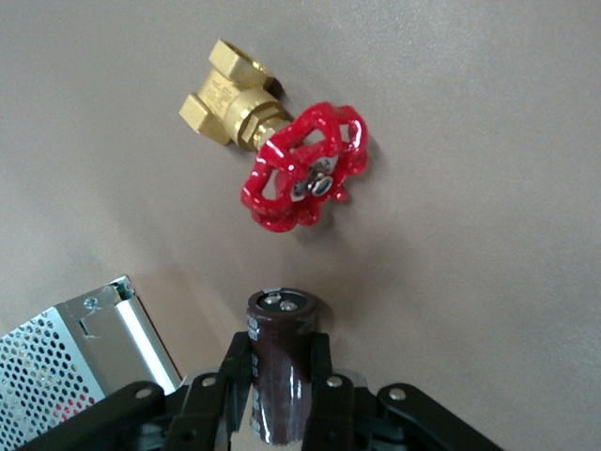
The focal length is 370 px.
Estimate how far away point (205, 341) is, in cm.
19.6
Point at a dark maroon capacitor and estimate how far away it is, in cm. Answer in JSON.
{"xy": [280, 312], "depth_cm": 14.6}
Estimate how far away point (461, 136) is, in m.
0.135
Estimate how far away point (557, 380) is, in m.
0.140
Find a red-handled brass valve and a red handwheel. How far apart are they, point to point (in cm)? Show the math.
Red-handled brass valve: at (232, 108), depth ≈ 13.6 cm
Red handwheel: at (312, 174), depth ≈ 12.4 cm
Gap in the image plane ≈ 4.0 cm
Depth gap = 13.6 - 12.4 = 1.2 cm
Total distance = sqrt(gap in the image plane^2 + depth gap^2) = sqrt(4.0^2 + 1.2^2) = 4.2 cm
